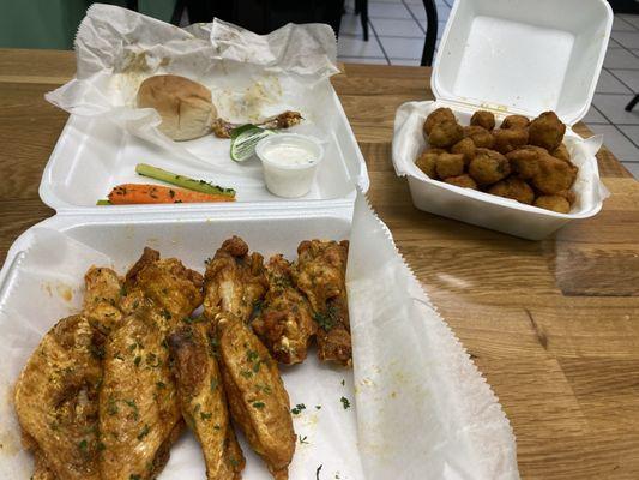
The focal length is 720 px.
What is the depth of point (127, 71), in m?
0.581
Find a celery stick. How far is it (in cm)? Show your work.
Pixel: (182, 180)
Endpoints: (136, 167), (234, 195)
Size in pixels = sqrt((234 - 136)^2 + (195 - 167)^2) = 102 px
Actual size: about 7.1 cm
Depth = focal length * actual size / size in pixels = 720 * 7.1 / 102 = 50.1 cm
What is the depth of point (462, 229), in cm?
46.0
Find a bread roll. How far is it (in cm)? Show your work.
Pixel: (179, 106)
Endpoints: (143, 82), (210, 127)
Size in pixels = sqrt((210 - 143)^2 + (127 - 82)^2) = 81 px
Actual size: about 6.1 cm
Depth = focal length * actual size / size in pixels = 720 * 6.1 / 81 = 54.2 cm
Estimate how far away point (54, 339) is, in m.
0.361
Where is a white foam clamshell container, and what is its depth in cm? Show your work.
Pixel: (121, 153)
Endpoints: (44, 169), (363, 160)
Size in pixels = sqrt((363 - 44)^2 + (169 - 160)^2) = 319 px
Actual size: about 22.3 cm
Depth = focal length * actual size / size in pixels = 720 * 22.3 / 319 = 50.3 cm
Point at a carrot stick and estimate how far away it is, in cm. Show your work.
Pixel: (158, 195)
Endpoints: (109, 193), (234, 199)
Size in pixels = sqrt((234 - 109)^2 + (199 - 193)^2) = 125 px
Actual size: about 8.2 cm
Depth = focal length * actual size / size in pixels = 720 * 8.2 / 125 = 47.2 cm
